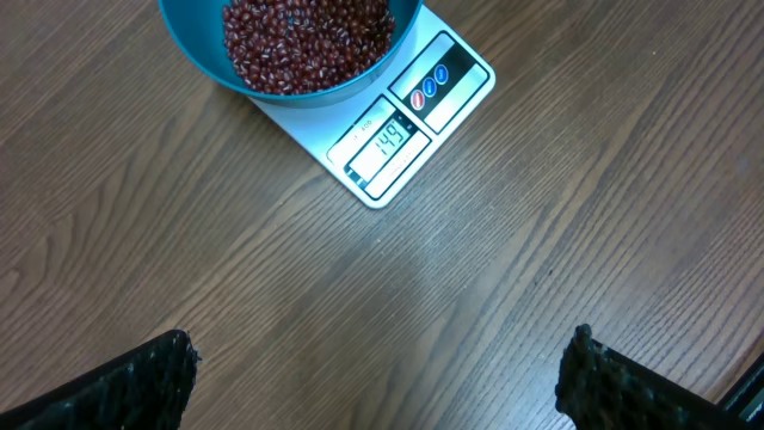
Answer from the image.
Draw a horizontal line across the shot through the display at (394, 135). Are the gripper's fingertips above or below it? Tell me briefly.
The gripper's fingertips appear below the display at (394, 135) in the shot.
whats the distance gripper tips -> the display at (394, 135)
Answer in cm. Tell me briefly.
About 23.8 centimeters straight-line.
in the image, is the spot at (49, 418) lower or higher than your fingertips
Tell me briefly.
The spot at (49, 418) is lower in the image.
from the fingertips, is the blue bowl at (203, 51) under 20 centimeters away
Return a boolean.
False
